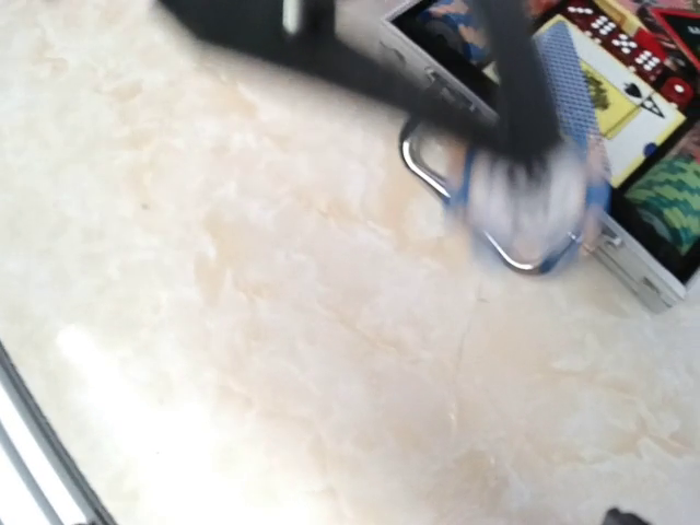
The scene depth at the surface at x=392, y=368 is 10.0 inches.
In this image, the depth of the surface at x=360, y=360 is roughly 10.1 inches.
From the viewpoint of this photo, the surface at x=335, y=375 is 10.0 inches away.
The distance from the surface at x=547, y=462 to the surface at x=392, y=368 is 3.3 inches.
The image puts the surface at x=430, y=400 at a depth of 9.8 inches.
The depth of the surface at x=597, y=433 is 9.4 inches.
